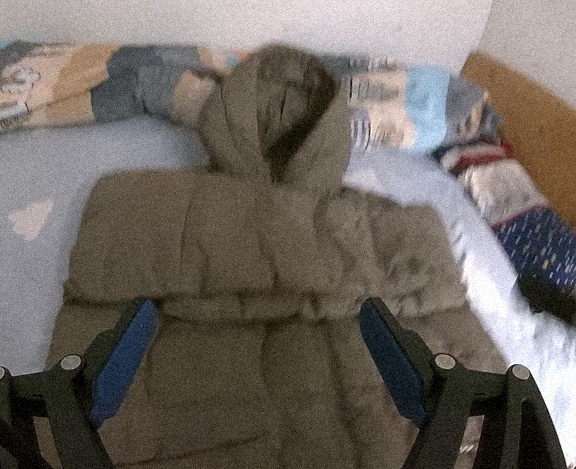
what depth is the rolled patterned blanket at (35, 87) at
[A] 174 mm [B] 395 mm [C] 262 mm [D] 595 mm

[B]

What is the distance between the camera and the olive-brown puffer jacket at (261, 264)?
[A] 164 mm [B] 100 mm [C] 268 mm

[C]

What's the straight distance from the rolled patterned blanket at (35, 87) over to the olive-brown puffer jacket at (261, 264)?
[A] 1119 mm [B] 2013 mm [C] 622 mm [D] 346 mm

[C]

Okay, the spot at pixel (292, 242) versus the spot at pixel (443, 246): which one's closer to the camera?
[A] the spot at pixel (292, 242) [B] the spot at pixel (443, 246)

[A]

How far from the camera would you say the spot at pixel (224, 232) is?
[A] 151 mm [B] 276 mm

[B]

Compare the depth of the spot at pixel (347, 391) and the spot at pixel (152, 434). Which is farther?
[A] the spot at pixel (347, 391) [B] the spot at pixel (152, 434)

[A]

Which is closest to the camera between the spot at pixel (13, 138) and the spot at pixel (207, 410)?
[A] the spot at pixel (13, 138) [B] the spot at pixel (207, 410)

[B]

